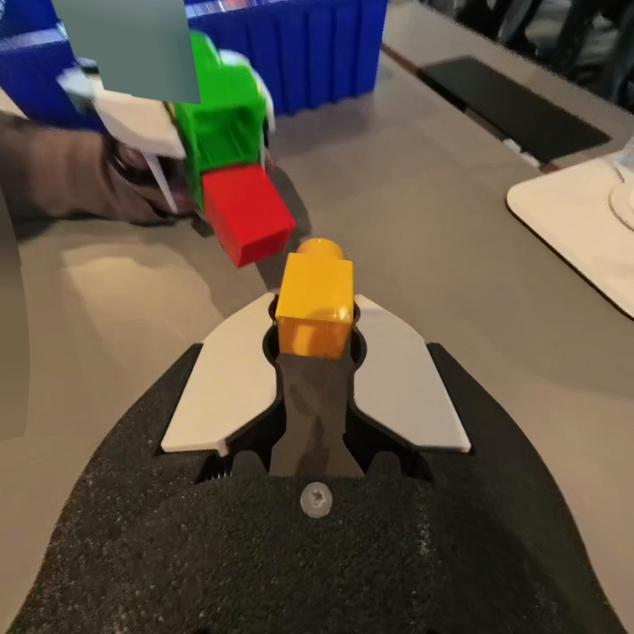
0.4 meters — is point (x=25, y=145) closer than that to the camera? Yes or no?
yes
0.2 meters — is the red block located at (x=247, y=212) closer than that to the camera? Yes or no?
yes
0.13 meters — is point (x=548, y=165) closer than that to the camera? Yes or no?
no
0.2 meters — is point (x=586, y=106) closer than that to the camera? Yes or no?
no
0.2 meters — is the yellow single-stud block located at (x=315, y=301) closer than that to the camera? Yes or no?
yes
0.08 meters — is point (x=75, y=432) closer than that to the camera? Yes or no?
no
